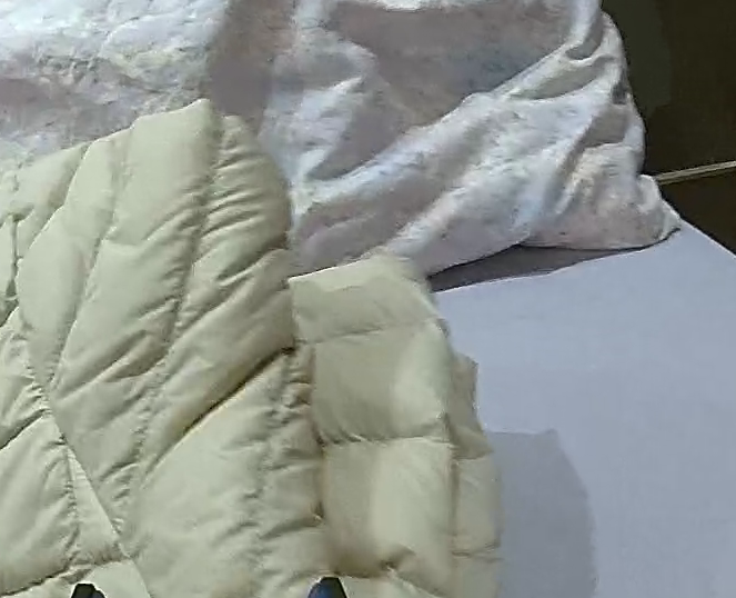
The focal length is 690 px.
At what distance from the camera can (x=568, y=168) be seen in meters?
0.461

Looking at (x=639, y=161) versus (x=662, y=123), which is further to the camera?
(x=662, y=123)

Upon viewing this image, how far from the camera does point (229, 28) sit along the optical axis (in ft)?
1.389

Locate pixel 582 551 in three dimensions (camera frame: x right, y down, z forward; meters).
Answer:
(0.095, 0.101, 0.268)

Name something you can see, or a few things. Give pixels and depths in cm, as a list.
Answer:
- crumpled pink-lilac duvet (211, 19): 41.9 cm
- jacket (78, 397): 18.5 cm

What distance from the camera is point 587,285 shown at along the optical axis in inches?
17.91

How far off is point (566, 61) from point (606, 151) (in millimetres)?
77

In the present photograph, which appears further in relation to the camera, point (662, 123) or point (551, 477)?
point (662, 123)

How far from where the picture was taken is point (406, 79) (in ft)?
1.524

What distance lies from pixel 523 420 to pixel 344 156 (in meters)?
0.210

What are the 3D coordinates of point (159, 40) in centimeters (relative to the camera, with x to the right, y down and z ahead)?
(-12.7, -17.4, 41.6)

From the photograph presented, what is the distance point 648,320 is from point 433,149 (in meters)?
0.178

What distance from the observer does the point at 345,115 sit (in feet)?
1.467

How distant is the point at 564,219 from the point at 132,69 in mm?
305

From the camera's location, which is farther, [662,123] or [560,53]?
[662,123]

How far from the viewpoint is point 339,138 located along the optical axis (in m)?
0.449

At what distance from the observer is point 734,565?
0.801ft

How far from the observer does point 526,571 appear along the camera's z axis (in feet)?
0.866
